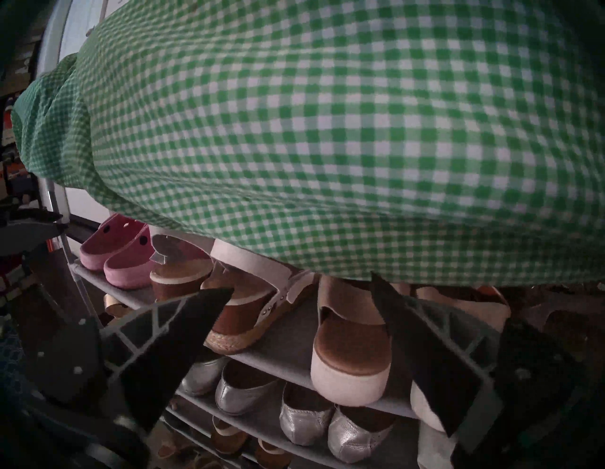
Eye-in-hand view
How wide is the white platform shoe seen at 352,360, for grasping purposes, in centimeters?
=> around 6.2 cm
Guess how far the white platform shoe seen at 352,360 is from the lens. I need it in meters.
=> around 0.157 m
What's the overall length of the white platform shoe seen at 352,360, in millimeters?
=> around 95 mm
